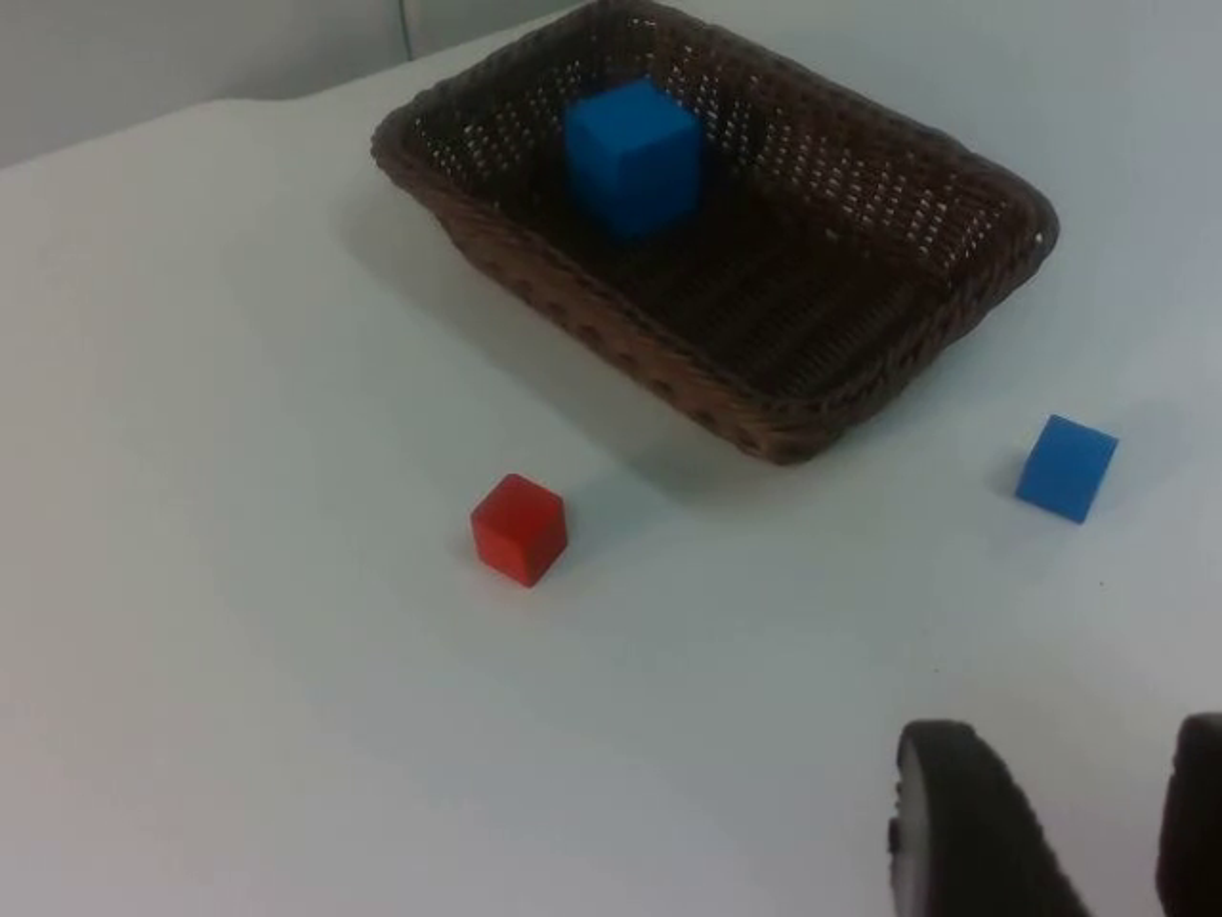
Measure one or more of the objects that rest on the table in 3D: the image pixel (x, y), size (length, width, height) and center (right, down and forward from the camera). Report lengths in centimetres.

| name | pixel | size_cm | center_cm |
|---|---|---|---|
| red cube | [520, 528] | [3.1, 3.1, 3.0] | [-3.6, 3.3, 47.7] |

